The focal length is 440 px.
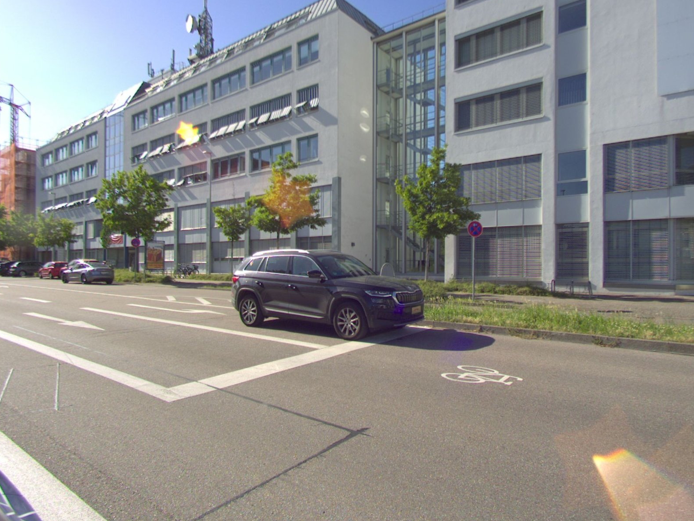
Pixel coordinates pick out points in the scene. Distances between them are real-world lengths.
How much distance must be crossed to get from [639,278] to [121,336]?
20.8 m

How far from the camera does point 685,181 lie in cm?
2295

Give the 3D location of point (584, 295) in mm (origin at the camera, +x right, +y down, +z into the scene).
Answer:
(10288, 1471, 19117)

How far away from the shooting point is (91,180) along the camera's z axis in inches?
2145

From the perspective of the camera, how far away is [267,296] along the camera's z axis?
9.22m

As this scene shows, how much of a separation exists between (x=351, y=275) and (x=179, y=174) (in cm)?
3883

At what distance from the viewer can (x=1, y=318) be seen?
1141cm

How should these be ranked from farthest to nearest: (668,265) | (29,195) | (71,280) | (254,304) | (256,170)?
(29,195) → (256,170) → (71,280) → (668,265) → (254,304)

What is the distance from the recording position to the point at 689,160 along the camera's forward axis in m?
23.0

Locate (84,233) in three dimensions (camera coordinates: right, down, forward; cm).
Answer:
(-3380, -342, 5548)

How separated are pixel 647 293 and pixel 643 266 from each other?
121 cm

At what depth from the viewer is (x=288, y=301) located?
8712mm

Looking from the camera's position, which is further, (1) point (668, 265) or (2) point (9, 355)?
(1) point (668, 265)

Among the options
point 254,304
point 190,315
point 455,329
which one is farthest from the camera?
point 190,315

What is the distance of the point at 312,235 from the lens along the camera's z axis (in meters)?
31.6

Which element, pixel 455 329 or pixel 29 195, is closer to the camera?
pixel 455 329

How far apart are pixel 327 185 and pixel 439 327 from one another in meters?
22.6

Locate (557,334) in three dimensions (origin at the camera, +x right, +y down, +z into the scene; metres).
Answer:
(3.74, 1.28, 7.86)

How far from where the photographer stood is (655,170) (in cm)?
1932

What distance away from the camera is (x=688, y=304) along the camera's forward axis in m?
15.4

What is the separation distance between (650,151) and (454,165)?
8.45 metres

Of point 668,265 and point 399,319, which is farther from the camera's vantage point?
point 668,265

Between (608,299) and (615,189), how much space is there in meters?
5.74
